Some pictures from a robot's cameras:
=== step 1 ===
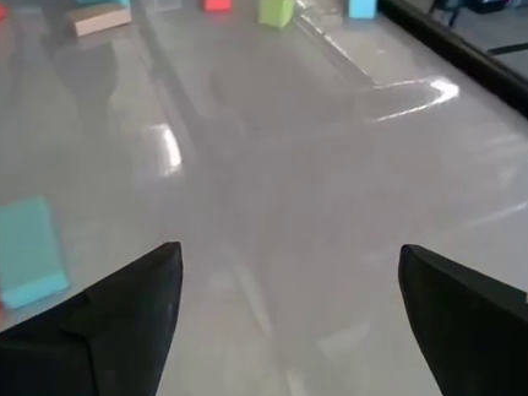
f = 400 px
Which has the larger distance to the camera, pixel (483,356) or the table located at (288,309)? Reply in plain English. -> Of pixel (483,356) and the table located at (288,309), the more distant from the viewpoint is the table located at (288,309).
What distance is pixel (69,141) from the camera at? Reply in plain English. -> Pixel (69,141) sits 29.0 cm from the camera.
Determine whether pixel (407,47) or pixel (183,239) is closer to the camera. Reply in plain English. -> In this photo, of pixel (407,47) and pixel (183,239), the one closer to the camera is pixel (183,239).
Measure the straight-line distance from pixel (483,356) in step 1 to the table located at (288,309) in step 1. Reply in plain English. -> Taking depth into account, pixel (483,356) in step 1 and the table located at (288,309) in step 1 are 14.2 cm apart.
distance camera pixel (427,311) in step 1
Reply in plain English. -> In camera coordinates, pixel (427,311) in step 1 has a depth of 9.4 cm.
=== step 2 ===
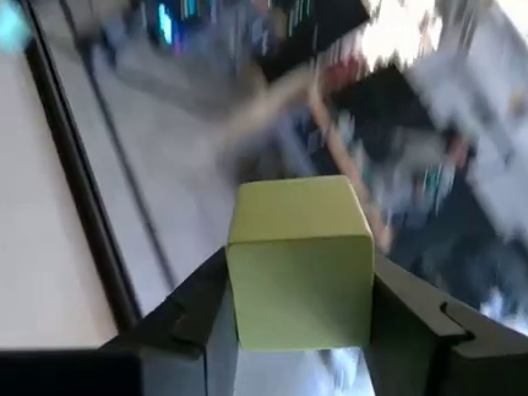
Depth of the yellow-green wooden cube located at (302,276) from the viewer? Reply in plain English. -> Along the camera's viewing axis, the yellow-green wooden cube located at (302,276) is 8.5 cm out.
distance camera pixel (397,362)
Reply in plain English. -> The z-distance from the camera to pixel (397,362) is 7.5 cm.
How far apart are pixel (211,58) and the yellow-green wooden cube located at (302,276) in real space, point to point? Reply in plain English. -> The vector from pixel (211,58) to the yellow-green wooden cube located at (302,276) has a length of 365.9 cm.
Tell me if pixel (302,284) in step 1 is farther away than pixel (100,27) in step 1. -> No.
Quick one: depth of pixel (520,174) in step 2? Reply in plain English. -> Pixel (520,174) in step 2 sits 306.9 cm from the camera.
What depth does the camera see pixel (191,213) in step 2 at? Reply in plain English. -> From where the picture was taken, pixel (191,213) in step 2 is about 238.6 cm away.
